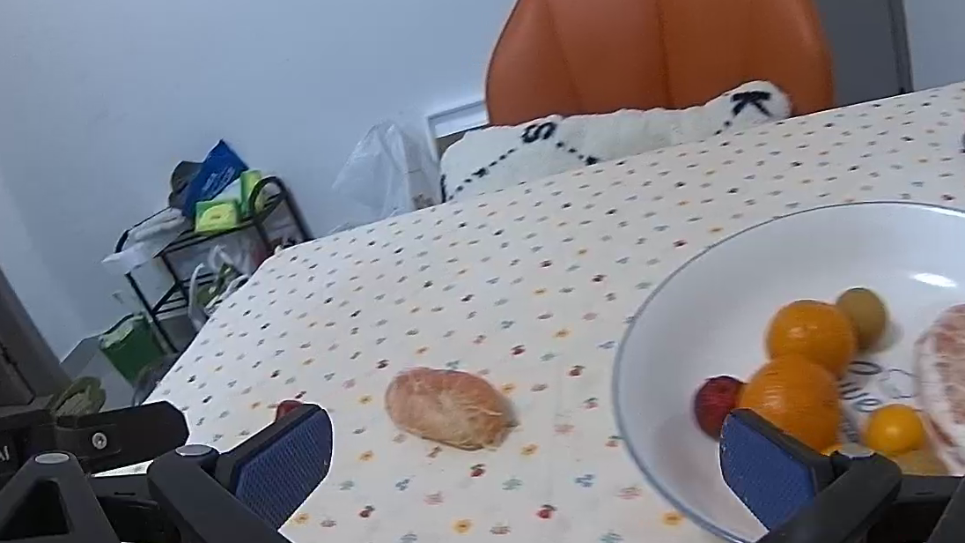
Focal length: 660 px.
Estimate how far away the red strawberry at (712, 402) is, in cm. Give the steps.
Physical span ~ 2.3 cm
Edges: (700, 427), (726, 376)
Span in pixels = sqrt((726 - 700)**2 + (427 - 376)**2) = 57 px
Depth = focal length * physical span / span in pixels = 660 * 2.3 / 57 = 26.6 cm
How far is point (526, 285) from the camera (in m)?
0.42
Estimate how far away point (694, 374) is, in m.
0.28
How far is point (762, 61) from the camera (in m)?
0.71
